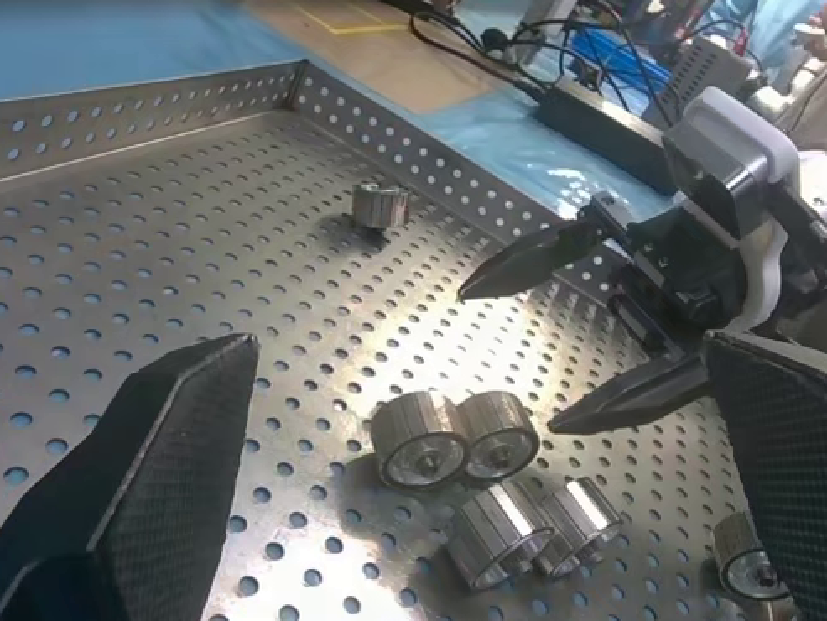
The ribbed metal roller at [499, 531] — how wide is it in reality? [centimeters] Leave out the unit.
3.3

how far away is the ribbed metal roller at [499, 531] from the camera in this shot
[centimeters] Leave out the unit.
21.5

